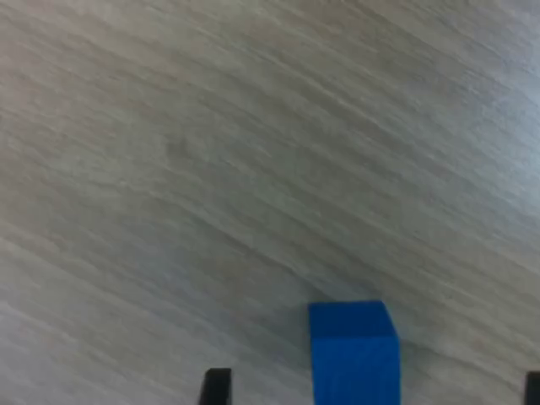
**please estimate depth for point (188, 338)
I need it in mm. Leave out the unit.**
178

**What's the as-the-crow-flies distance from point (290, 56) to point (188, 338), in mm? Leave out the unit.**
99

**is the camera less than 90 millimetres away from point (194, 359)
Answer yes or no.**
no

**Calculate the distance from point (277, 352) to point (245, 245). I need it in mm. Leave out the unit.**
40

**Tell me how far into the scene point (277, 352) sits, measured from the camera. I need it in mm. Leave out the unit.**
179

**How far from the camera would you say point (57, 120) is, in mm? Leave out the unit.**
161

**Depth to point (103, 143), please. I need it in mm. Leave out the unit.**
162

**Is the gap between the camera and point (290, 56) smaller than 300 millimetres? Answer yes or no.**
yes

